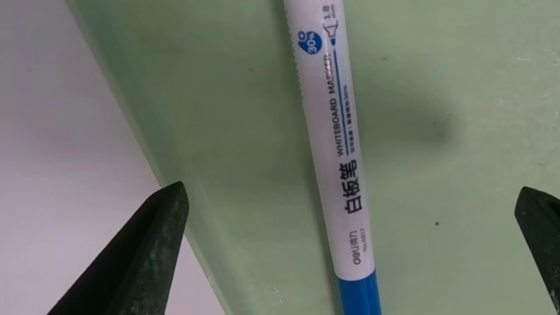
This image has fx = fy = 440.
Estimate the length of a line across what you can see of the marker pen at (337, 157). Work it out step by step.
True span ≈ 1.5 cm
Edges: (313, 161), (360, 154)
Apparent span = sqrt((360 - 313)^2 + (161 - 154)^2) = 48 px
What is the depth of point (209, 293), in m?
0.190
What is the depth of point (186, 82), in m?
0.145
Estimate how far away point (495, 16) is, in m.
0.133
